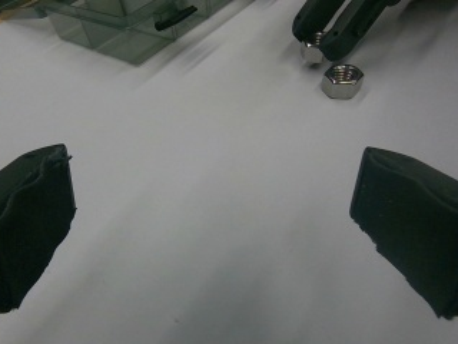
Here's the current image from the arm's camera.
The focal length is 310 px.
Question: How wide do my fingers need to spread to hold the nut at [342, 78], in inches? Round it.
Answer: 1 in wide.

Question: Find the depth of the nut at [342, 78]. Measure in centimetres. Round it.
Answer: 20 cm from the camera.

